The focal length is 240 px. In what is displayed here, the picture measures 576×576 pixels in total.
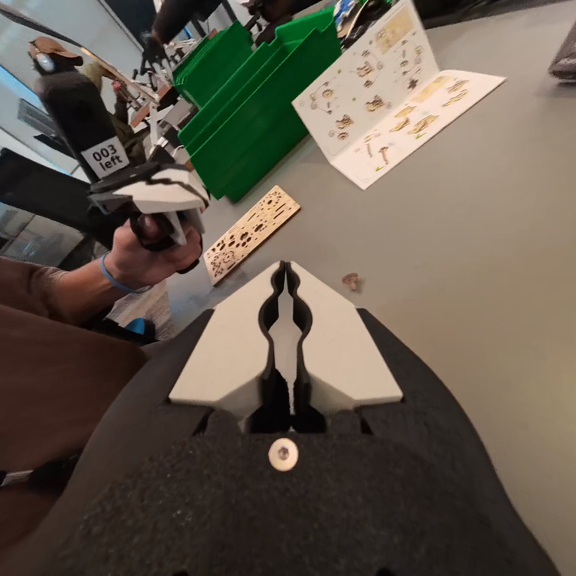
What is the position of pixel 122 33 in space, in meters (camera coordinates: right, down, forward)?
(-2.335, -3.599, 3.417)

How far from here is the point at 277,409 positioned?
0.203 meters

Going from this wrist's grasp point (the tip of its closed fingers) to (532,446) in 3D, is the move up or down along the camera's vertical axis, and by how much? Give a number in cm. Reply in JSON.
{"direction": "down", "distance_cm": 9.6}

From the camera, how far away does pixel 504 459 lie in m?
0.127

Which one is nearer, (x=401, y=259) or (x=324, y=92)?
(x=401, y=259)

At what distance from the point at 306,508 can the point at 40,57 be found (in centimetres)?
38.4

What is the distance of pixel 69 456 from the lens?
0.238 meters

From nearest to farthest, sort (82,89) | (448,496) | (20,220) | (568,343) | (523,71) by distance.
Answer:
(448,496) < (568,343) < (82,89) < (523,71) < (20,220)

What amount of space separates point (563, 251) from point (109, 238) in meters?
1.380

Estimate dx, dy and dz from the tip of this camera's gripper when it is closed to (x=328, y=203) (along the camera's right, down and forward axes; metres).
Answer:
(0.051, -0.089, 0.148)

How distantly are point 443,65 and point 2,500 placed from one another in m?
0.625

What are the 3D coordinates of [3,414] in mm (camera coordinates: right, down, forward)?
(-263, 117, 224)

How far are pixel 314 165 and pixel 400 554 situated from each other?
389 mm

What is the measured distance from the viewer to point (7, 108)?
11.164 ft

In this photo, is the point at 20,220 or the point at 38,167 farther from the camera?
the point at 20,220

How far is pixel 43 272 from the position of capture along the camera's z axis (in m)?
0.350

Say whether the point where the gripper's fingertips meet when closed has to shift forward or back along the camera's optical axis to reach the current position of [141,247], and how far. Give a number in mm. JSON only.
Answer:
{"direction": "forward", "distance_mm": 118}

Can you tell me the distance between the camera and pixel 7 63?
318.4cm

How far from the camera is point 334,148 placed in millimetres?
329

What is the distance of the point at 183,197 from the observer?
18.8cm

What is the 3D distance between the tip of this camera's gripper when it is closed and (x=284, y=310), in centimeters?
11.2

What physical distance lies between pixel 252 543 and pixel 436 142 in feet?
1.082

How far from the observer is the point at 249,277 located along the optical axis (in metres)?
0.317

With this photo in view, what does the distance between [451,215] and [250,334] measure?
21.0 centimetres

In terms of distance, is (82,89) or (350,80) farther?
(350,80)

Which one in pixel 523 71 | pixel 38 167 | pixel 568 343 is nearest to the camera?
pixel 568 343

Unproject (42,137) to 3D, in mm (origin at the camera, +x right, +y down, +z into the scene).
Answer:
(-1598, -981, 1573)
